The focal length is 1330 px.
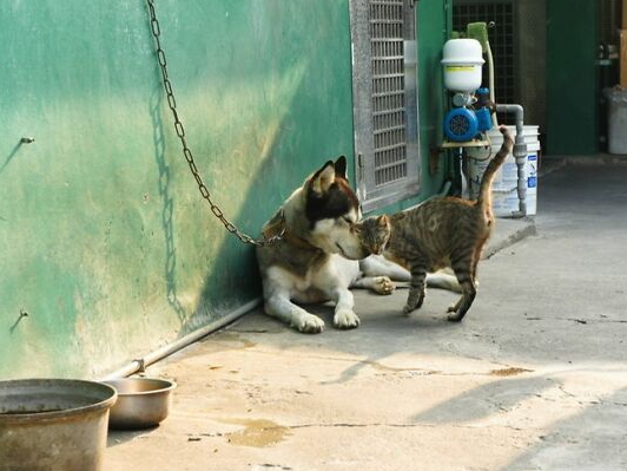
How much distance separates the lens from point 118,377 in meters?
6.01

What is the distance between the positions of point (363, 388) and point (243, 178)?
2.08m

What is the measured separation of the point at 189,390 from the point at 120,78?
149 cm

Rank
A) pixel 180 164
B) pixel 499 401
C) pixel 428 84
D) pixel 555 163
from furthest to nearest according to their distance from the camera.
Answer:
pixel 555 163 > pixel 428 84 > pixel 180 164 > pixel 499 401

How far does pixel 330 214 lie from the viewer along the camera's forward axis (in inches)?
285

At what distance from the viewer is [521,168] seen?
36.4 feet

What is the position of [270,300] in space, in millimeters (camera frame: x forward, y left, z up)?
(7474, 242, -364)

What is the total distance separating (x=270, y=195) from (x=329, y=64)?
1344mm

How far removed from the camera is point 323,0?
28.9ft

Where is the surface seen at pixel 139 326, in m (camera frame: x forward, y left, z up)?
(6.41, 0.84, -0.44)

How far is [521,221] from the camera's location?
1094 cm

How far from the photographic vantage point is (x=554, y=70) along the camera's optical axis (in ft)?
55.7

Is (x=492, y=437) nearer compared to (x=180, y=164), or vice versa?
(x=492, y=437)

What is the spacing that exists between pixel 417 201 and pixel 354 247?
3.73 m

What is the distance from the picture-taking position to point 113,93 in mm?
6184

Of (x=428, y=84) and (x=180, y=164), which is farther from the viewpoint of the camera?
(x=428, y=84)

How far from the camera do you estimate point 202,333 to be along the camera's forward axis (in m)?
7.05

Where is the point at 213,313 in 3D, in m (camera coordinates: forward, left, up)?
(7.27, 0.54, -0.42)

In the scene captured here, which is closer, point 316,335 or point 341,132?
point 316,335

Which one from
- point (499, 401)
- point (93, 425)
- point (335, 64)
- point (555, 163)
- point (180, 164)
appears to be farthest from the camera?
point (555, 163)

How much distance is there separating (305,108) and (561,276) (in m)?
1.98

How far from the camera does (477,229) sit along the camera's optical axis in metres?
7.13

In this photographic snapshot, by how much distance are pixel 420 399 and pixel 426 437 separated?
576 mm
